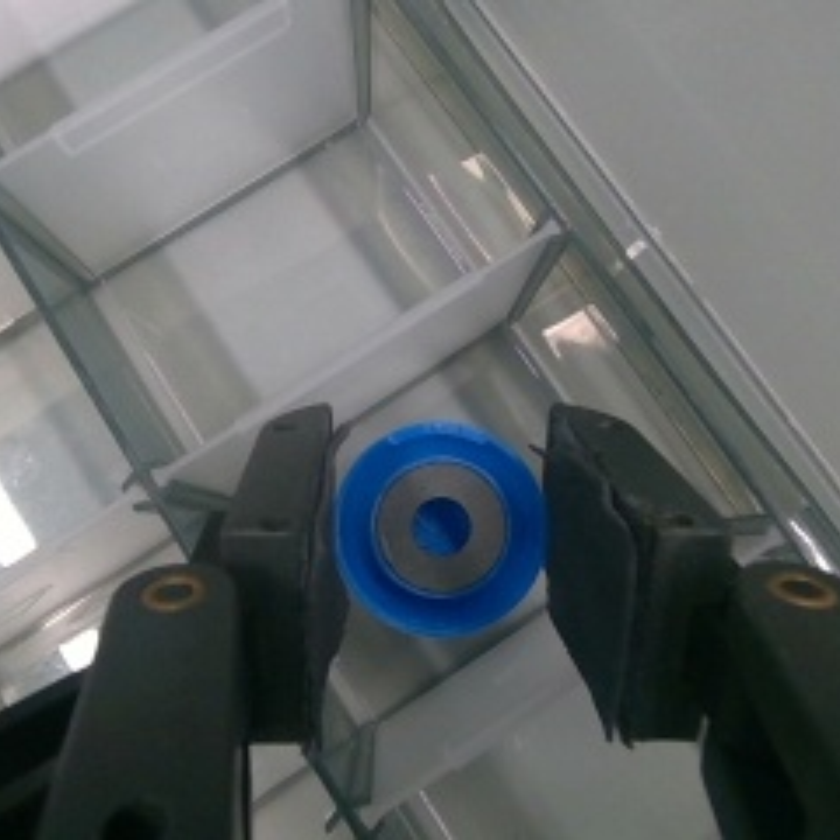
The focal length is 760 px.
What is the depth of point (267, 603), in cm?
6.2
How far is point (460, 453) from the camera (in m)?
0.094
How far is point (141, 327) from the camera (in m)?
0.141
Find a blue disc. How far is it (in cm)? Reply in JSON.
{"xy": [439, 512], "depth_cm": 9.6}
